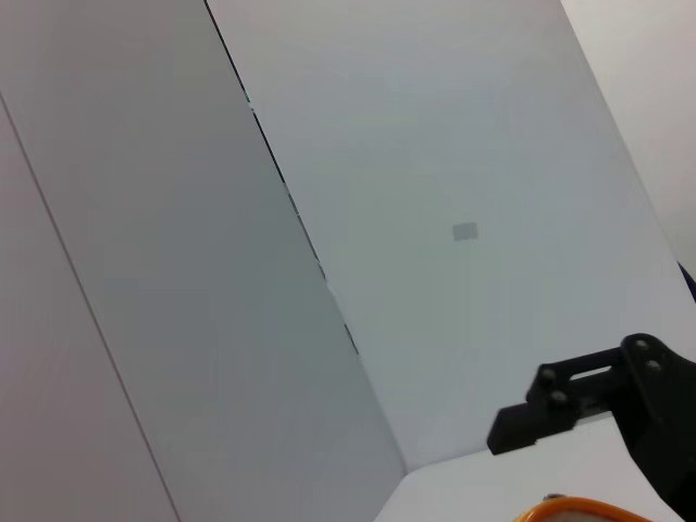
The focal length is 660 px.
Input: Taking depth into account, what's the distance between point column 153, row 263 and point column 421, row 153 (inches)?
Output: ~15.1 inches
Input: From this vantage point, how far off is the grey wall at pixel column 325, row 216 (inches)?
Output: ~36.1 inches
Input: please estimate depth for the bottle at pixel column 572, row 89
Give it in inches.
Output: The camera can't see the bottle from here.
